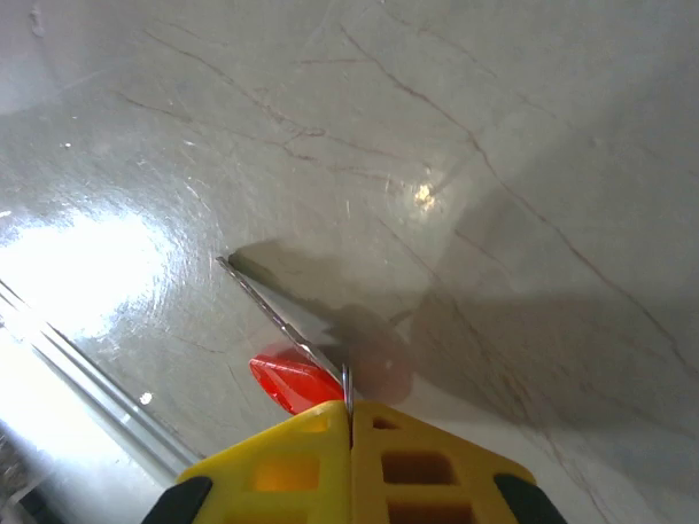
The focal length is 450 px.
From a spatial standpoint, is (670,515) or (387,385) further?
(387,385)

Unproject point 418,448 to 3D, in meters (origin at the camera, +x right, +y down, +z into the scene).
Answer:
(0.011, 0.030, 0.072)

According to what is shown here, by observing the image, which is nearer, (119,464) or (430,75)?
(430,75)

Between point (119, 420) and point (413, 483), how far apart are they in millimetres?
229

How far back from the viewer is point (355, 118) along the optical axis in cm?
7.8

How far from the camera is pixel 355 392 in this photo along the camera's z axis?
11.6cm

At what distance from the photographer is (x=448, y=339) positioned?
0.298 feet

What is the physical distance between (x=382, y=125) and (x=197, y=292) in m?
0.085

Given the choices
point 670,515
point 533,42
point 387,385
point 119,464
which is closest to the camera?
point 533,42

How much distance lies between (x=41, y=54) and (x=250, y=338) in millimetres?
98

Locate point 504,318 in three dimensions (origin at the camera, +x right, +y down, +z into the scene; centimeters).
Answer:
(2.8, 1.0, 8.1)

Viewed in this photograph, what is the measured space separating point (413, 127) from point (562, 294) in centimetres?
3.6

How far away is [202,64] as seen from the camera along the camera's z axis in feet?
0.300

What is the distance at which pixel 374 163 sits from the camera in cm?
8.1

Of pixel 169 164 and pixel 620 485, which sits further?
pixel 169 164

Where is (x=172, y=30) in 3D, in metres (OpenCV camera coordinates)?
(-0.036, -0.048, 0.091)

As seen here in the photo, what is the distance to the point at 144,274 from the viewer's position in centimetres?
15.0

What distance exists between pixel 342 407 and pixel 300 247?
0.036 metres

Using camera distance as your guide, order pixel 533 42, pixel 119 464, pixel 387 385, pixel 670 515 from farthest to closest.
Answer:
1. pixel 119 464
2. pixel 387 385
3. pixel 670 515
4. pixel 533 42

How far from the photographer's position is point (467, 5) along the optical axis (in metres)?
0.061

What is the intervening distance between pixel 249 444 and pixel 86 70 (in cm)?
10.3

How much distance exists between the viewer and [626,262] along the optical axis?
2.58 inches

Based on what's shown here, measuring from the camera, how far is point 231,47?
0.085 m
